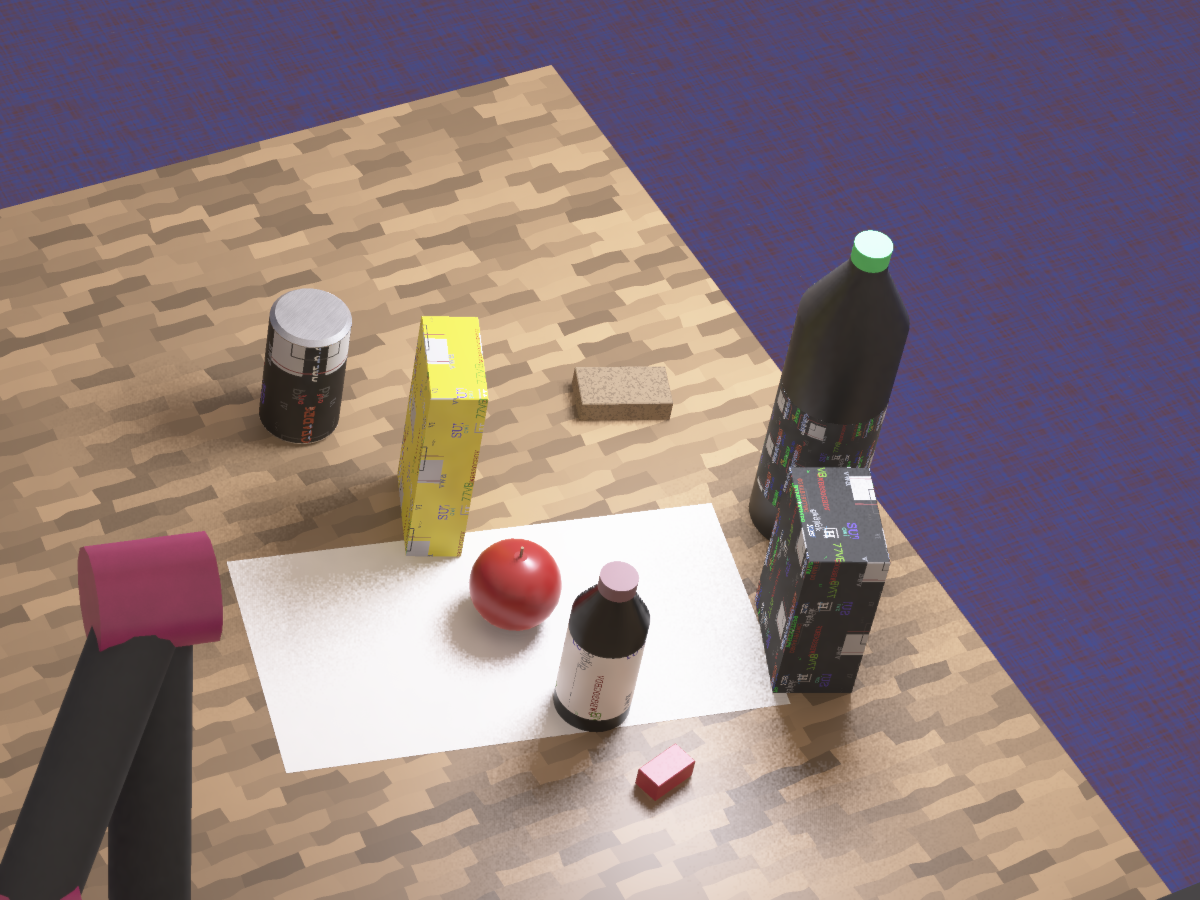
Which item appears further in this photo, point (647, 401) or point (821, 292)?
point (647, 401)

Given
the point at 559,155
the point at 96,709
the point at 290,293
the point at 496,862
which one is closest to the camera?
the point at 96,709

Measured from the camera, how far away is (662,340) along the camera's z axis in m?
3.239

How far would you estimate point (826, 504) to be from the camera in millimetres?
2916

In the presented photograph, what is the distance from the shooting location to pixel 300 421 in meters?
3.073

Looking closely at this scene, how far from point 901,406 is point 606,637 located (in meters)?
1.653

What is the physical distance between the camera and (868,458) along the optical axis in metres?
3.038

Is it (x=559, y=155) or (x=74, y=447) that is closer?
(x=74, y=447)

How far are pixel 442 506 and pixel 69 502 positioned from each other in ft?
0.986

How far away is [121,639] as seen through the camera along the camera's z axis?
2378 mm

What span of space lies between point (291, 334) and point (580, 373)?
11.00 inches

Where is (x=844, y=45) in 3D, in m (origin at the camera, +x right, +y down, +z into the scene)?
(0.316, -0.523, 4.893)

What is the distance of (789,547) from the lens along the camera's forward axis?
2.935 meters

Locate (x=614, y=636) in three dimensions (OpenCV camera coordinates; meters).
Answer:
(0.011, 0.141, 2.858)

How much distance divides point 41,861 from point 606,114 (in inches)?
98.08

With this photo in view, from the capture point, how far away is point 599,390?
3158 millimetres

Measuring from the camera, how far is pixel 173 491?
3043 mm

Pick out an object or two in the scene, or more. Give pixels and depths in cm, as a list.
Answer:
- bottle [834,374]: 294.4 cm
